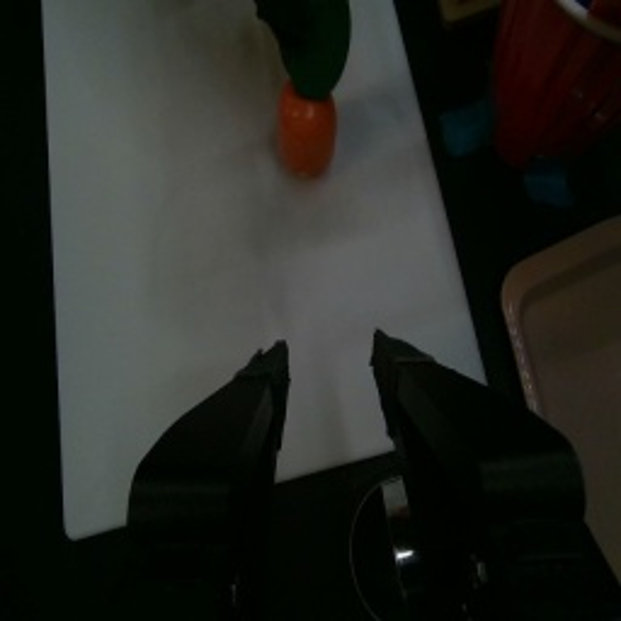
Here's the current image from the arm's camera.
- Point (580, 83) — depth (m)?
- 0.183 meters
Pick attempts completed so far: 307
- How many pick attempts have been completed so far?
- So far, 307 pick attempts have been completed.
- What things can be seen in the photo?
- Toy carrot, white board, red container, pinkish tray, black gripper
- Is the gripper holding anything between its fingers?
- No, it's empty.
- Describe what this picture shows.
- A black two-fingered gripper reaches over a white board with an orange and green toy carrot on it, next to a red container and a pinkish tray in dim light.
